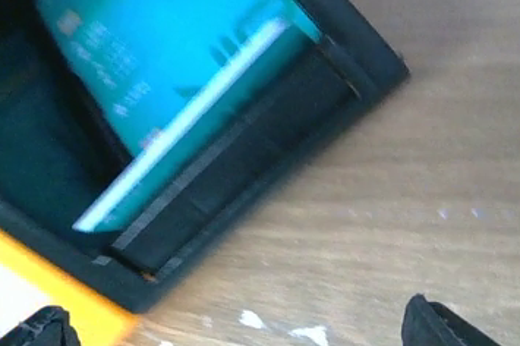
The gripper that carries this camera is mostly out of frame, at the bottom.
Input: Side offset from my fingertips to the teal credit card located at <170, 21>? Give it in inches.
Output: About 1.1 inches to the left, I think.
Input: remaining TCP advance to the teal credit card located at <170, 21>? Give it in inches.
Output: Close to 6.3 inches.
